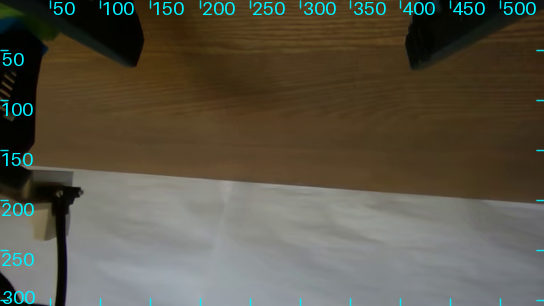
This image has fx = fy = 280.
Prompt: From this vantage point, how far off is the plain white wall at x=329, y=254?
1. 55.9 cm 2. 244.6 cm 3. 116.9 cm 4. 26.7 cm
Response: 1

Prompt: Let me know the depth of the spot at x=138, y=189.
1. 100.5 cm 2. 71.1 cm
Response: 2

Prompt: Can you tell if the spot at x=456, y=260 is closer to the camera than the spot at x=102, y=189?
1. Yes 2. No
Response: 1

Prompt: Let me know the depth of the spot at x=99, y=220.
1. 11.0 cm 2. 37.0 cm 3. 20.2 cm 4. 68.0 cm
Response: 4

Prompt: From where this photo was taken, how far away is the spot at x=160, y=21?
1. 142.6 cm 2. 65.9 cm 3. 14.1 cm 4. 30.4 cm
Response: 4

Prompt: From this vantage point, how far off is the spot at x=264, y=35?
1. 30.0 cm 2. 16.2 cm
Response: 1

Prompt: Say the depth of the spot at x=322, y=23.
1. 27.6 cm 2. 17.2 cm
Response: 1

